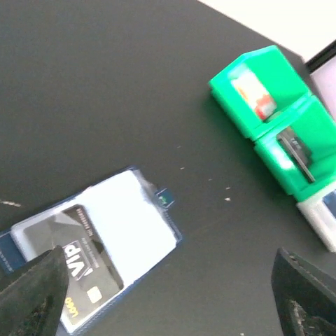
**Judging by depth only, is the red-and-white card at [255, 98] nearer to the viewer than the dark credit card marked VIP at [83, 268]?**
No.

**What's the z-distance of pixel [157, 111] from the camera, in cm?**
The depth of pixel [157, 111] is 37.5 cm.

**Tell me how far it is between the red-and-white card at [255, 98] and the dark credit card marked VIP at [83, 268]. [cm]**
As the crow flies, the red-and-white card at [255, 98] to the dark credit card marked VIP at [83, 268] is 42.1 cm.

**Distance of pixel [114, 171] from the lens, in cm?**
In this image, the depth of pixel [114, 171] is roughly 29.8 cm.

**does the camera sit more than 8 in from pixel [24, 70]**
Yes.

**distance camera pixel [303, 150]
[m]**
The camera is separated from pixel [303, 150] by 0.534 m.

